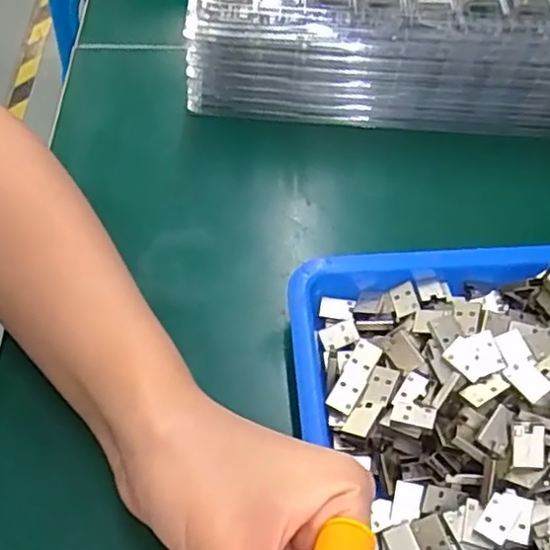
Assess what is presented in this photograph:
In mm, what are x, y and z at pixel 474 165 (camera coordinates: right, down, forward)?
(129, -70, 414)

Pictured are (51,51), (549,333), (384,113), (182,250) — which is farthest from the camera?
(51,51)

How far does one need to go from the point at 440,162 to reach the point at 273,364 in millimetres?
190

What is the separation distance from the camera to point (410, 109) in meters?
0.397

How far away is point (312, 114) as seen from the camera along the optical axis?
1.341 feet

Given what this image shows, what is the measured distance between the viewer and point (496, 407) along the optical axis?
25.7 cm

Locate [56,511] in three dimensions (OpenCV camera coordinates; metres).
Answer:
(-0.097, 0.106, 0.275)

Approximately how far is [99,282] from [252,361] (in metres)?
0.089

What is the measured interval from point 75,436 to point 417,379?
6.29 inches

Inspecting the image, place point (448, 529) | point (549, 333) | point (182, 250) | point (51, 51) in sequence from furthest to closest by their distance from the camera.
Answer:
point (51, 51), point (182, 250), point (549, 333), point (448, 529)

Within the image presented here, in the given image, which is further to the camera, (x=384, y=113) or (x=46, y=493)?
(x=384, y=113)

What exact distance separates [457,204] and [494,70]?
0.277ft

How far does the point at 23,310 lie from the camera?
26.9 centimetres

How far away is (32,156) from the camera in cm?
31.3

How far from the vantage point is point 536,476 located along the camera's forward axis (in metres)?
0.246

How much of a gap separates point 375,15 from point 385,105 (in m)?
0.059

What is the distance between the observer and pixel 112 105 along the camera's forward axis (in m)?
0.442

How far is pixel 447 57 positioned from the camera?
0.370m

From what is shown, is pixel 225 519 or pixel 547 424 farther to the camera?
pixel 547 424

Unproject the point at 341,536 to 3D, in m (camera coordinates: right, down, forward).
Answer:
(0.020, 0.079, 0.185)

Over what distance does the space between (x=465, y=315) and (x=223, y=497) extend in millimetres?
150

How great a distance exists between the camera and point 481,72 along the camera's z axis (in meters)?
0.377

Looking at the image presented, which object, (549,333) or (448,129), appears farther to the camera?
(448,129)
